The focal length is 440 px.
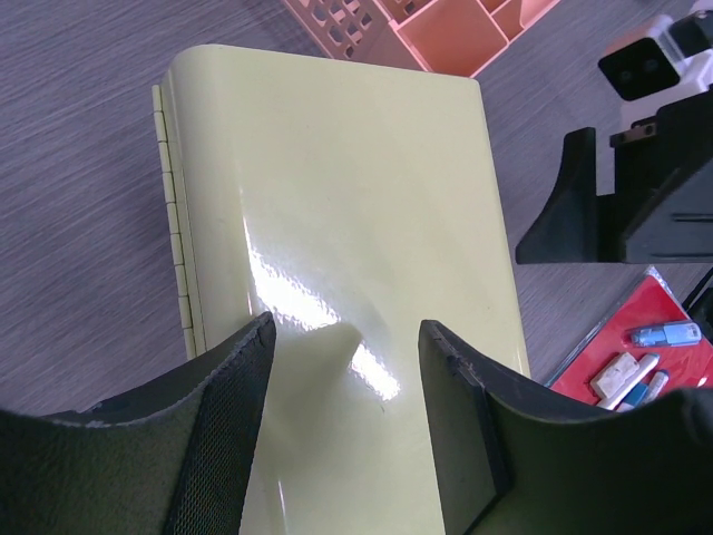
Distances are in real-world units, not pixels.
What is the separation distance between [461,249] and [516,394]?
0.12 m

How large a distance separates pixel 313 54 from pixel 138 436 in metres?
0.39

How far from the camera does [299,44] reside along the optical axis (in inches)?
14.94

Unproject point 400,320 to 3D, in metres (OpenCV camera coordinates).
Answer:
(0.017, 0.021, 0.179)

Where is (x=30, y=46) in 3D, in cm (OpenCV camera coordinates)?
(-23.4, -16.0, 31.0)

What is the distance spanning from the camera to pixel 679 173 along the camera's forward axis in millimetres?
230

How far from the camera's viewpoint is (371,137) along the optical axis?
184 millimetres

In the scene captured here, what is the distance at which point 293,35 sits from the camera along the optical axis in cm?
37.8

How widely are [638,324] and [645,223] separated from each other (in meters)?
0.31

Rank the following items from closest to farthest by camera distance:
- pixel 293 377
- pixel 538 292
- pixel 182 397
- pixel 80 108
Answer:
pixel 182 397 → pixel 293 377 → pixel 80 108 → pixel 538 292

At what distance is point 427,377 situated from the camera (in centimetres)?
13.5

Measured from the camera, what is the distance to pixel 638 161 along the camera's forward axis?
29.8cm

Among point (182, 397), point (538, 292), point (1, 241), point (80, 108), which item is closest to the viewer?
point (182, 397)

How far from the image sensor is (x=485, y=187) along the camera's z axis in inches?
8.23

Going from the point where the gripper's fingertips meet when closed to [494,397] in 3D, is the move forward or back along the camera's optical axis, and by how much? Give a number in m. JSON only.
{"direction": "back", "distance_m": 0.069}

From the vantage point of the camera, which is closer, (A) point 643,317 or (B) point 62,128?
(B) point 62,128

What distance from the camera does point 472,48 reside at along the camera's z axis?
371 mm

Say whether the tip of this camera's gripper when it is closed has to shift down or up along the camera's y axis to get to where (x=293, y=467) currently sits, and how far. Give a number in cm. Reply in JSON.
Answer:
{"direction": "down", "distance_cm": 5.1}

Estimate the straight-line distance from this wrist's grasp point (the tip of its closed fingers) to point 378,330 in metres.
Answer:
0.03

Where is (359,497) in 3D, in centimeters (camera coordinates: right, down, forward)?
(0.1, 8.5, 16.2)

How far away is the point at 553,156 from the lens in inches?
18.34

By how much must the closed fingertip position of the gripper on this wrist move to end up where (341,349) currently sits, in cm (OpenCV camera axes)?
(-0.3, 1.2, 1.7)

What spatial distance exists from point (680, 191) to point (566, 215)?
0.08 metres

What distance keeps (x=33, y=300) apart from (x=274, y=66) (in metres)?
0.25

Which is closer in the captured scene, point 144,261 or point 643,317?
point 144,261

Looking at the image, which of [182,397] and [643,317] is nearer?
[182,397]

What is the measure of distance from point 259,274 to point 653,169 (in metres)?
0.28
